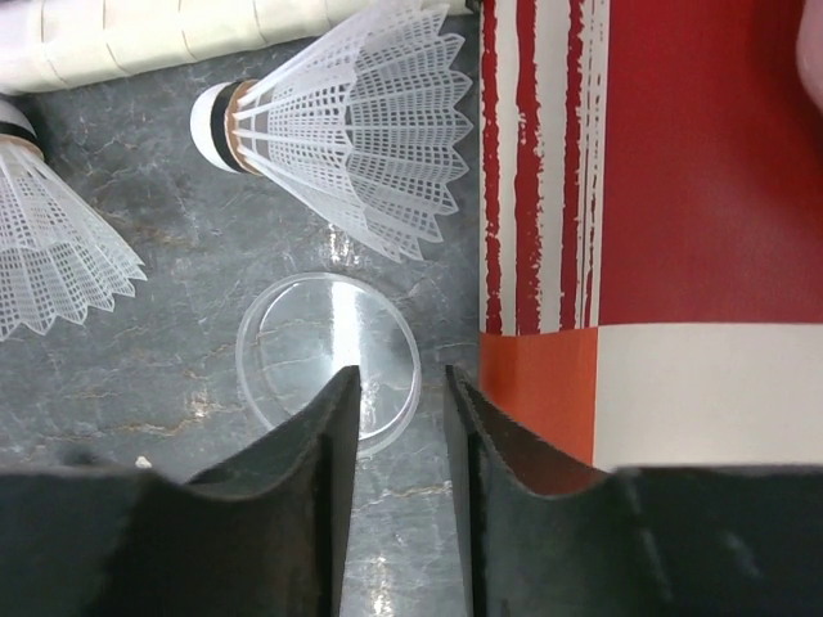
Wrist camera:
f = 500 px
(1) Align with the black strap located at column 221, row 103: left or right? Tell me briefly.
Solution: That's left.
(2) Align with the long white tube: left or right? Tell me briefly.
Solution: That's left.
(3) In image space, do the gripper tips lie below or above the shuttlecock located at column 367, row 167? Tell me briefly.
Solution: In the shot, the gripper tips are below the shuttlecock located at column 367, row 167.
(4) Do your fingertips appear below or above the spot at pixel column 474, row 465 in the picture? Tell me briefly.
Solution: In the picture, the fingertips are above the spot at pixel column 474, row 465.
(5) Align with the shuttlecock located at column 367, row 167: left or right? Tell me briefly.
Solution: That's left.
